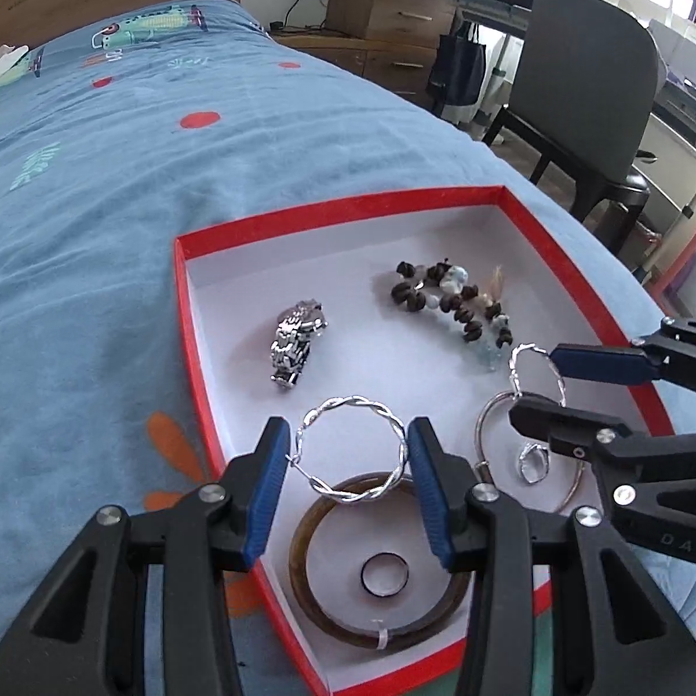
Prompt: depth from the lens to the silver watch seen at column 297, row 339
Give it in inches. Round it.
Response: Roughly 6 inches.

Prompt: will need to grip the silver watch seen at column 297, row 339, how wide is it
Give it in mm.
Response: Roughly 18 millimeters.

